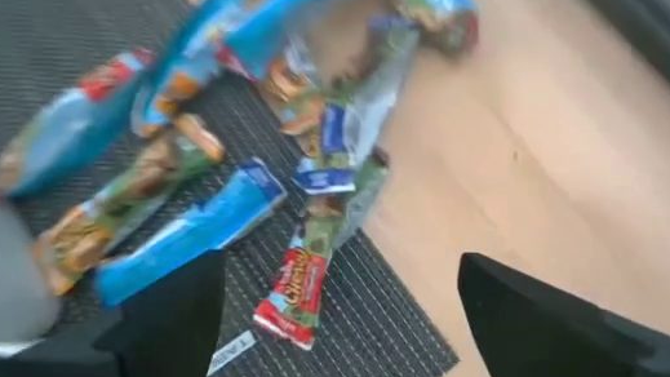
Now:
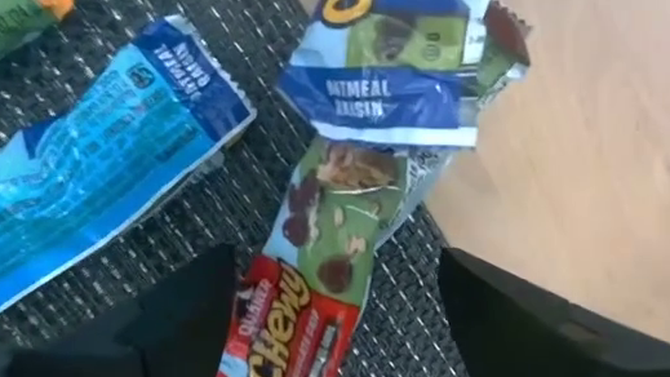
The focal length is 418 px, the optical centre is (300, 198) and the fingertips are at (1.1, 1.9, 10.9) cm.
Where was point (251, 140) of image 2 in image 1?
[284, 207]
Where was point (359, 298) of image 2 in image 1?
[326, 256]
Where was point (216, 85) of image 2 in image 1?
[271, 182]
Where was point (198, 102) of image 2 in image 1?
[264, 188]
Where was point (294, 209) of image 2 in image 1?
[301, 225]
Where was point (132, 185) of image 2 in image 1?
[238, 219]
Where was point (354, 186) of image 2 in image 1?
[323, 214]
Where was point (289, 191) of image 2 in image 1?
[299, 220]
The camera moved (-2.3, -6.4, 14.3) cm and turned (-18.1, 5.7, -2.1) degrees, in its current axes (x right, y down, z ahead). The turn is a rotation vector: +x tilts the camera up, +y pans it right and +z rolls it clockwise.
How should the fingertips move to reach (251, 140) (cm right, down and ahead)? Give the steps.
Match in image 1: (284, 207)
Lens distortion: small
With the camera's turn undone = (284, 207) rotated by (18.1, -5.7, 2.1) degrees = (242, 69)
Disparity in y = 69 - 140 = -71 px
Pixels from centre = 69 - 198 = -129 px
Depth = (focal length × move down - pixels from centre × move ahead) / disparity = (418 × (-6.4) - (-129) × 14.3) / (-71) = (-2675.2 - (-1844.7)) / (-71) = -830.5 / (-71) = 11.7 cm
Right of the camera = (x - centre x) × depth / focal length = (251 - 300) × 11.7 / 418 = -1.4 cm
Down from the camera = (y - centre y) × depth / focal length = (140 - 198) × 11.7 / 418 = -1.6 cm
From the fingertips = (right, down, depth) - fingertips = (-1.4, -1.6, 11.7) - (1.1, 1.9, 10.9) = (-2.5, -3.5, 0.8) cm
Between the fingers? no
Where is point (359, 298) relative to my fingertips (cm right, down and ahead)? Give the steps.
Match in image 1: (326, 256)
Lens distortion: small
With the camera's turn undone = (326, 256) rotated by (18.1, -5.7, 2.1) degrees = (284, 123)
Disparity in y = 123 - 298 = -175 px
Pixels from centre = 123 - 198 = -75 px
Depth = (focal length × move down - pixels from centre × move ahead) / disparity = (418 × (-6.4) - (-75) × 14.3) / (-175) = (-2675.2 - (-1072.5)) / (-175) = -1602.7 / (-175) = 9.2 cm
Right of the camera = (x - centre x) × depth / focal length = (359 - 300) × 9.2 / 418 = 1.3 cm
Down from the camera = (y - centre y) × depth / focal length = (298 - 198) × 9.2 / 418 = 2.2 cm
From the fingertips = (right, down, depth) - fingertips = (1.3, 2.2, 9.2) - (1.1, 1.9, 10.9) = (0.2, 0.3, -1.7) cm
Between the fingers? yes
